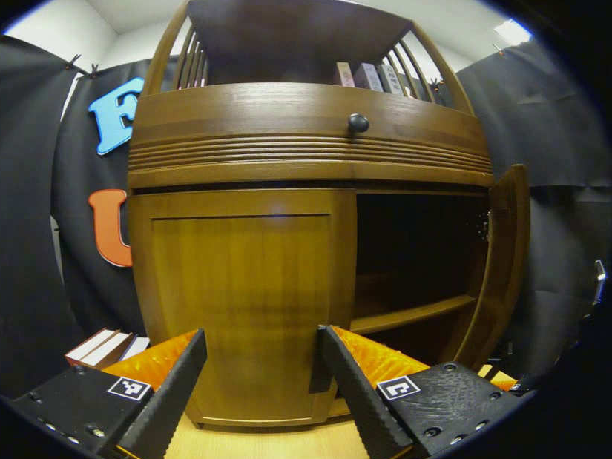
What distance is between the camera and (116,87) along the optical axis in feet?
1.662

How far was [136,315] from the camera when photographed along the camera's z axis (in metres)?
0.635

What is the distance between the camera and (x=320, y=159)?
24.7 cm

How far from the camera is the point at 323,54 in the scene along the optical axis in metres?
0.508

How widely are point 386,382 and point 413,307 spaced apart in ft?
0.993

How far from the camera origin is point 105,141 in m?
0.533

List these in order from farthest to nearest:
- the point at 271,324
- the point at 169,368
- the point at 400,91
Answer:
the point at 400,91, the point at 271,324, the point at 169,368

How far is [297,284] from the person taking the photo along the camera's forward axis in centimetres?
26.4

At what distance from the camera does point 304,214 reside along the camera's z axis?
253 millimetres

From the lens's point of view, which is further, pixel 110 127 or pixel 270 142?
pixel 110 127

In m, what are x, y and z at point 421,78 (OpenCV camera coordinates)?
(0.293, -0.397, 0.405)

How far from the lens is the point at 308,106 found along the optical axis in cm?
24.0

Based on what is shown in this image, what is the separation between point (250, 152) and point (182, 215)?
10.4 centimetres

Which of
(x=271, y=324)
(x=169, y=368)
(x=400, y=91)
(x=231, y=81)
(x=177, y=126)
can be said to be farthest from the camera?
(x=231, y=81)

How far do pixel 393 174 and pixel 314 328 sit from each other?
0.769 ft

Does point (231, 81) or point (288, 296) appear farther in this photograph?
point (231, 81)

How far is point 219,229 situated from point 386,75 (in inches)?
23.54

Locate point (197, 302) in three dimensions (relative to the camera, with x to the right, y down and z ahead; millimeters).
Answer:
(-124, 99, 244)

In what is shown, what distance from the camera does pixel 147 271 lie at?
0.226 meters

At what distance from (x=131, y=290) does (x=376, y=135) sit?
2.801 ft

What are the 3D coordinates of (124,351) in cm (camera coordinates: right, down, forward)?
(-32.2, 26.5, 28.6)

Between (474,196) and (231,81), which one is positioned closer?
(474,196)

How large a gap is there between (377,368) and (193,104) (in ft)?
1.027
